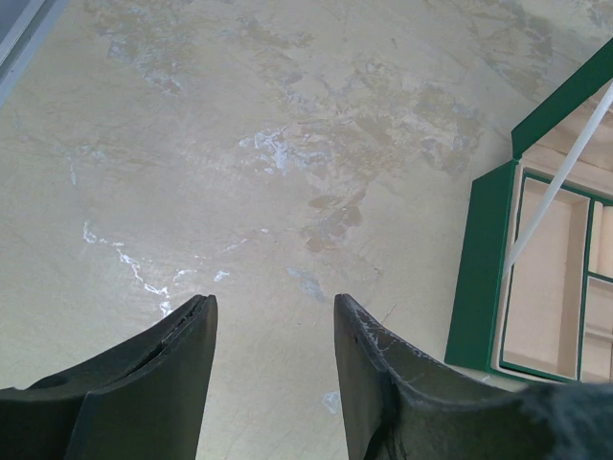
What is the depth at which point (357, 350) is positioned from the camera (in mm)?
96

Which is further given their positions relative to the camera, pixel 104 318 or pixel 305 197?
pixel 305 197

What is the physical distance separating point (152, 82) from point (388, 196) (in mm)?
229

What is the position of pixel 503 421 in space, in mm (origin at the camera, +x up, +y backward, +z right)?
(-18, -38, 18)

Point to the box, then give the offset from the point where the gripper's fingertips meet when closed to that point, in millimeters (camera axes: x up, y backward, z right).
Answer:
(470, 278), offset (-14, -201, 150)

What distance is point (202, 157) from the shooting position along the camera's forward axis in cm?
34.6

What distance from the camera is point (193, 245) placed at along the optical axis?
1.081 feet

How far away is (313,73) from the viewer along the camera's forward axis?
383 mm

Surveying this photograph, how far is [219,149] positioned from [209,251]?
0.089 meters

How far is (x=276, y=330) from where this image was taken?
32.9cm

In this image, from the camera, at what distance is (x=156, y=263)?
321 mm

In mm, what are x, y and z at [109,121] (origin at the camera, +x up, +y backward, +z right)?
(90, -336, -164)

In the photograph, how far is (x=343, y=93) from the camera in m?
0.384

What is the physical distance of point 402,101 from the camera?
0.395m

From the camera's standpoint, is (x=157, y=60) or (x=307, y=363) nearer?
(x=307, y=363)

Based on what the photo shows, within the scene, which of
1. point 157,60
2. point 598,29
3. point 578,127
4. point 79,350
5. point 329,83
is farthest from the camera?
point 598,29

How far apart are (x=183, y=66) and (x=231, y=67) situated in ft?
0.137

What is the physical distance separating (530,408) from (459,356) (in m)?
0.329
